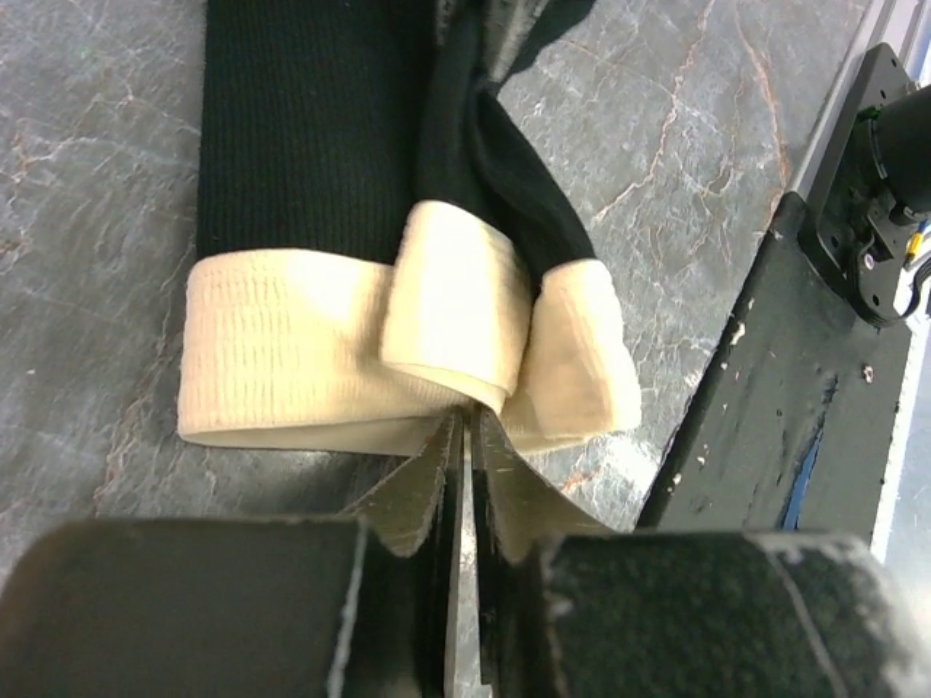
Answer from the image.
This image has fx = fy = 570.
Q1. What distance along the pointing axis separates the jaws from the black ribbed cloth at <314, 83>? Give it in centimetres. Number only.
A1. 4.5

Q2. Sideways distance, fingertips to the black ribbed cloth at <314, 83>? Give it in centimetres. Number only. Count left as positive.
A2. 3.3

